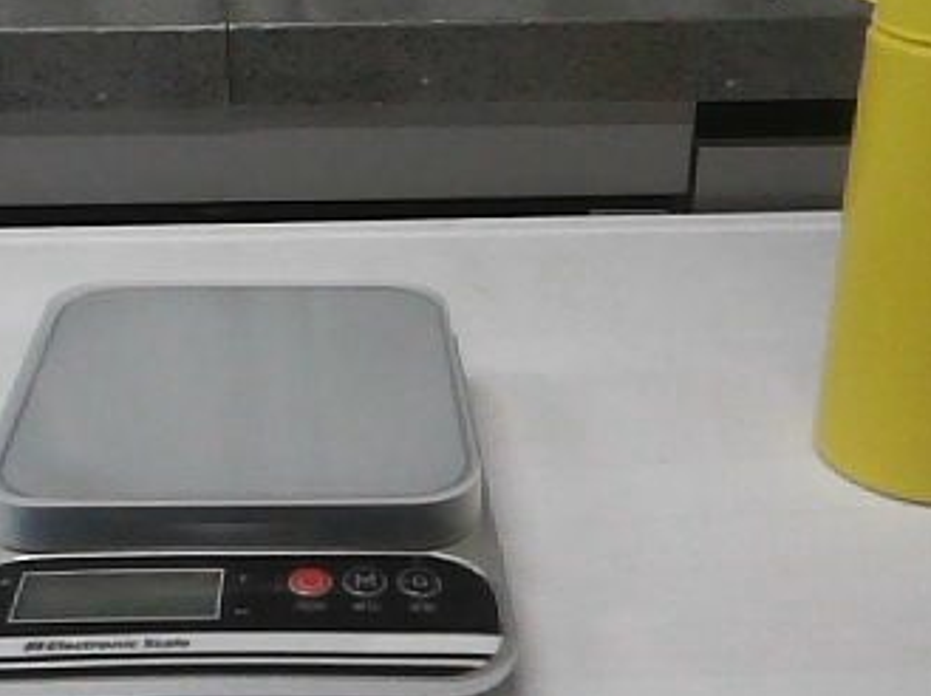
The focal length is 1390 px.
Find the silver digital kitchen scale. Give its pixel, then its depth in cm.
(227, 524), 38.6 cm
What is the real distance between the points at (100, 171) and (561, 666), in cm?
38.1
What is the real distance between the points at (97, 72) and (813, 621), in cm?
39.2
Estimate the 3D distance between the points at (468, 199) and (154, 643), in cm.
37.4
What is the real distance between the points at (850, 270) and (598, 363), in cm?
11.5
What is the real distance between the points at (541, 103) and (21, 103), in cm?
24.0
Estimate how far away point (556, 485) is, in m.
0.448
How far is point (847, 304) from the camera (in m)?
0.436
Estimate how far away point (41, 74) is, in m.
0.628
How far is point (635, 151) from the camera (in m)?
0.662
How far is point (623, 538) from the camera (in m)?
0.418
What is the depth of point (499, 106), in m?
0.649
